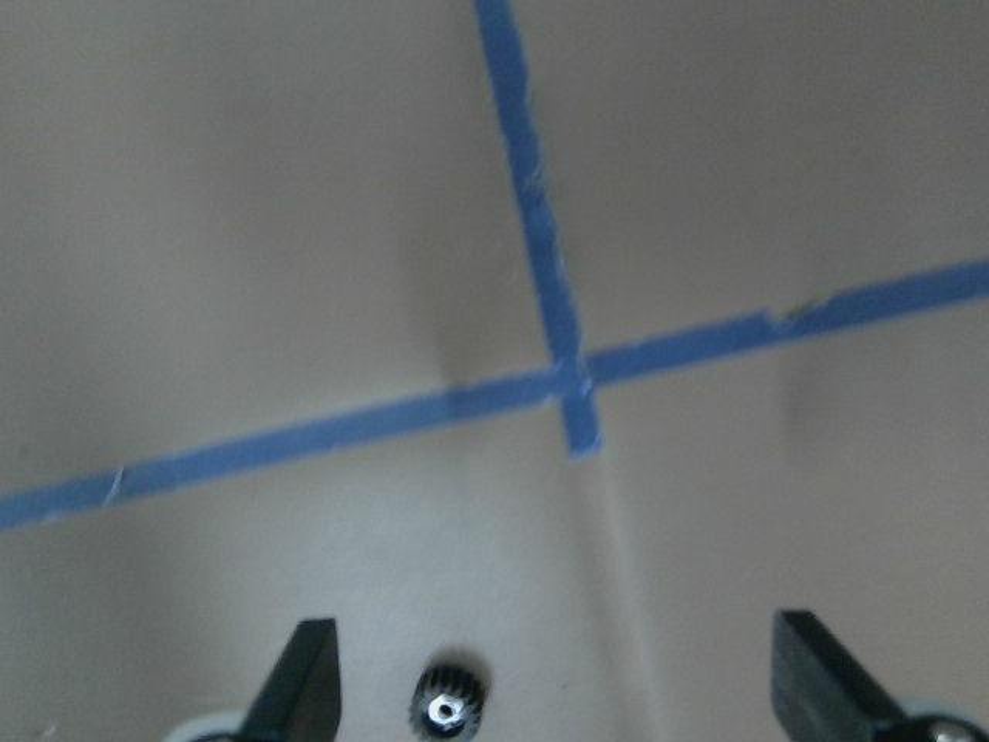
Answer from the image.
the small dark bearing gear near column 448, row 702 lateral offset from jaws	2.7 cm left
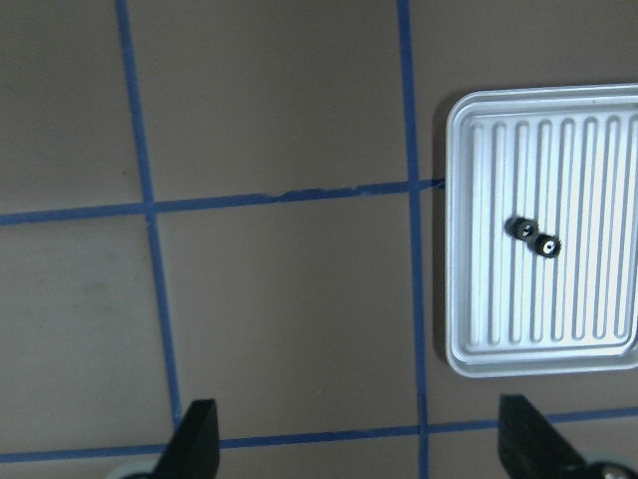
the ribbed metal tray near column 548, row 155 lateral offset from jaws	19.0 cm right
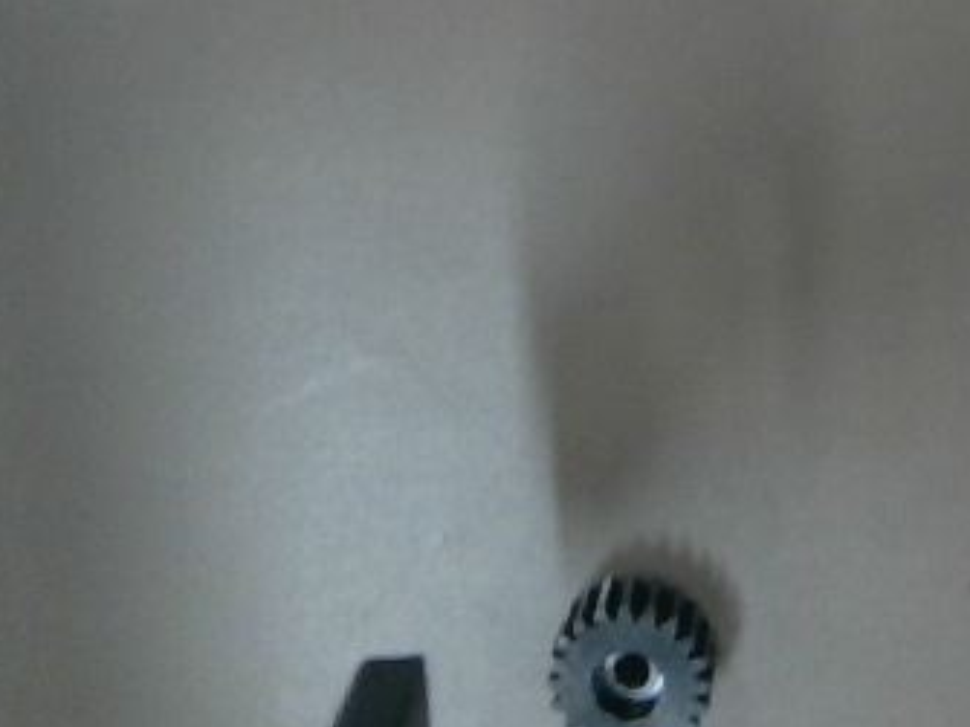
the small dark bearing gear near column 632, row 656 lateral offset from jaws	1.2 cm left
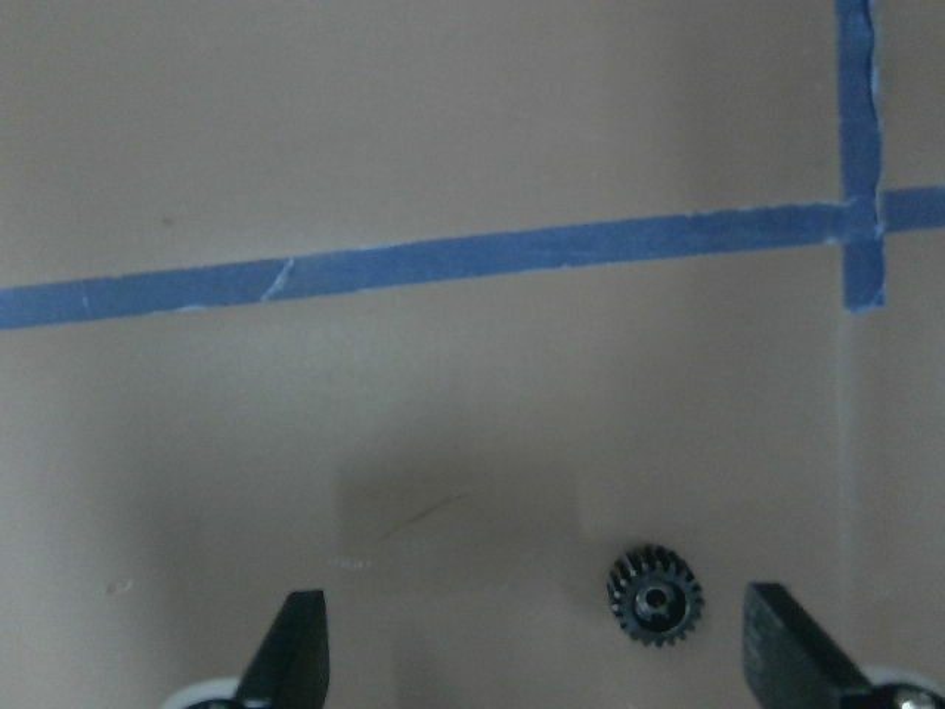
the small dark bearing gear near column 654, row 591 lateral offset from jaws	3.2 cm right
